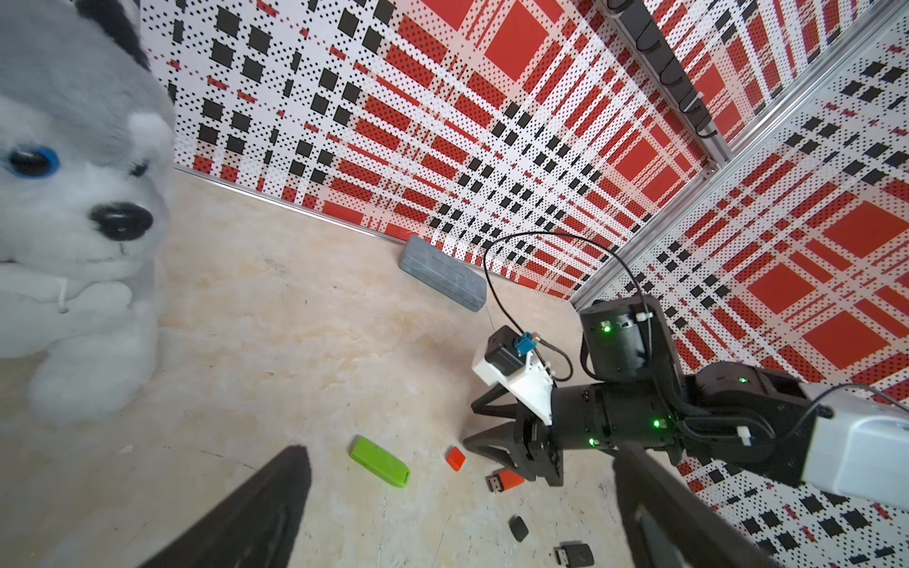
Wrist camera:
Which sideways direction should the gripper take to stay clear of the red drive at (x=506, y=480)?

Left

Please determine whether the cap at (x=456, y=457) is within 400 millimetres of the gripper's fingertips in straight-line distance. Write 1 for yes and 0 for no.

1

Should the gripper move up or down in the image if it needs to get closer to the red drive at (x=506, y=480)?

Down

